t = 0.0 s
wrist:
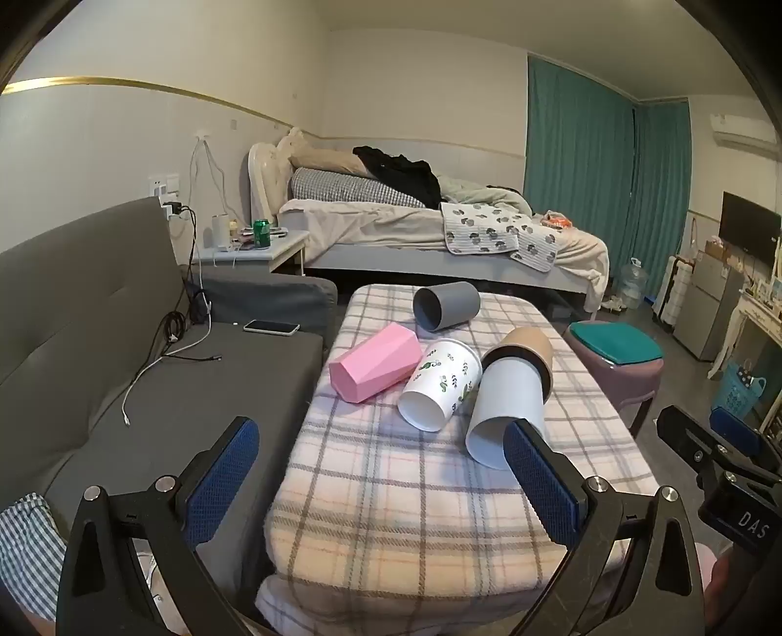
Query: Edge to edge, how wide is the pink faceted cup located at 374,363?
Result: Approx. 5.8 centimeters.
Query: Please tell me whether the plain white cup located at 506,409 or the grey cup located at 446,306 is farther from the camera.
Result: The grey cup.
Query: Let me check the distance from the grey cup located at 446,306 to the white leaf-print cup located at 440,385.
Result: Approx. 20.0 centimeters.
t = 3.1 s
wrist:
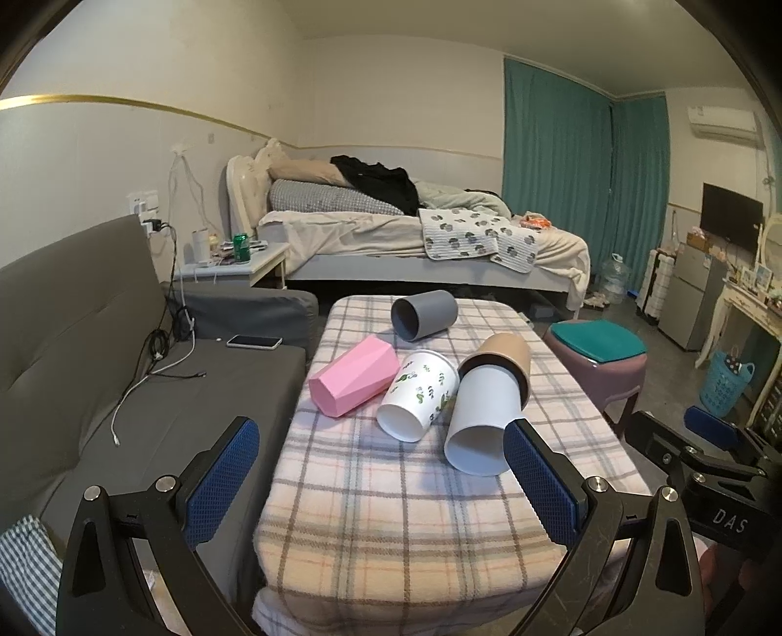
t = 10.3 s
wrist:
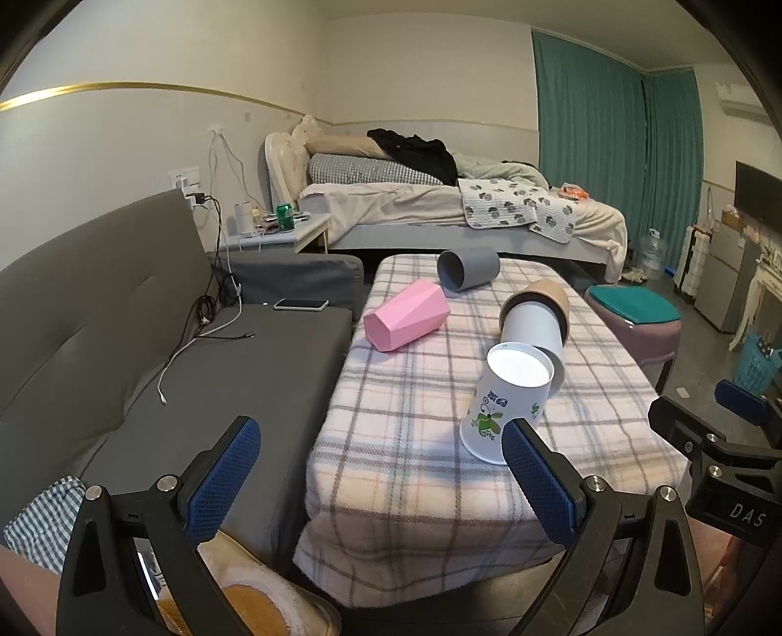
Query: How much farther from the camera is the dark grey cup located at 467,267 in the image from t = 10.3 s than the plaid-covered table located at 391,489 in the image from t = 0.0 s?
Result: 23.3 centimeters.
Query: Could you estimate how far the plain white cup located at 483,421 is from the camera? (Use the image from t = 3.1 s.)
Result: Approx. 23.1 centimeters.
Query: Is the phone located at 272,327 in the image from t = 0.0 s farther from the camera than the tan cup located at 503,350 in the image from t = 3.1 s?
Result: Yes.
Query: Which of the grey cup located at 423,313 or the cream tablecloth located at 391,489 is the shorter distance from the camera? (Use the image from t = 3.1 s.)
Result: The cream tablecloth.
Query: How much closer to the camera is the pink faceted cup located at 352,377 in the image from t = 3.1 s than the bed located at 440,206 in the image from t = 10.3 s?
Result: 113.8 centimeters.
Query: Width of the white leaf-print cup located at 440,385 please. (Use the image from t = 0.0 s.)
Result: Approx. 5.7 centimeters.
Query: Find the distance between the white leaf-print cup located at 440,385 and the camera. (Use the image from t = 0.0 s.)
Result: Approx. 27.6 centimeters.
